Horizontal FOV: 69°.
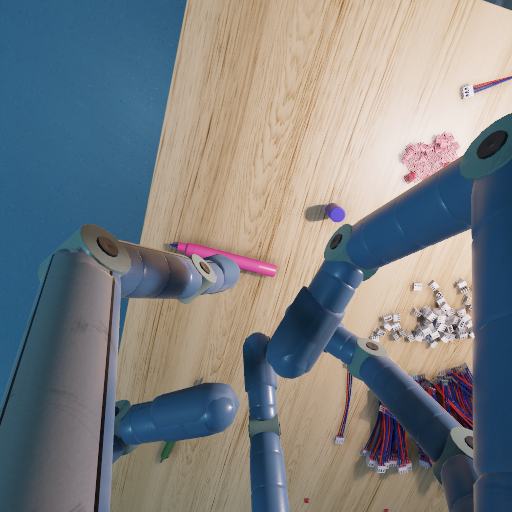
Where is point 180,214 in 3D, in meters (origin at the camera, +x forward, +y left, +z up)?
(0.393, 0.080, 0.044)

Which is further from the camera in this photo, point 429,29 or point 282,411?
point 282,411

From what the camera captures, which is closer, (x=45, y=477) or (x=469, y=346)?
(x=45, y=477)

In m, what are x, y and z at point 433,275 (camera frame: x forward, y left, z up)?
(0.420, -0.201, -0.022)

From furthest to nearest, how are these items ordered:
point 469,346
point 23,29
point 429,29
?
1. point 23,29
2. point 469,346
3. point 429,29

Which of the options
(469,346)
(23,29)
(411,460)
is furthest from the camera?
(23,29)

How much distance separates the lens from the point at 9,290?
47.87 inches

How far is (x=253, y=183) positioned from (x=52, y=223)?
0.99 metres

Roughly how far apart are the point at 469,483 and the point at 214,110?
34.8cm

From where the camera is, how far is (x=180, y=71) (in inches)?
13.86

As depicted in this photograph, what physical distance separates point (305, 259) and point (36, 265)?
1.09 metres

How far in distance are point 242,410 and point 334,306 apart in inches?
16.19

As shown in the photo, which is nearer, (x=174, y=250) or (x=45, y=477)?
(x=45, y=477)

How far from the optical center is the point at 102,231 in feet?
0.28

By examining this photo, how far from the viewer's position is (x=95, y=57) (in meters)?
1.01

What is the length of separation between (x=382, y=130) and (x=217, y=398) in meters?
0.34

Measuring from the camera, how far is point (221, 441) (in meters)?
0.48

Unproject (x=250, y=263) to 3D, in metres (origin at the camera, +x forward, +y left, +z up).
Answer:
(0.398, 0.006, -0.008)

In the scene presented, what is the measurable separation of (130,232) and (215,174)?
0.86 meters

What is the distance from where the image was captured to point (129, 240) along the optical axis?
117.3cm

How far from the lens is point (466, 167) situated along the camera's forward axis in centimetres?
7.0

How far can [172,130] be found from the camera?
14.48 inches

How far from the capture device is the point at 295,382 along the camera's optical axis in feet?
1.51
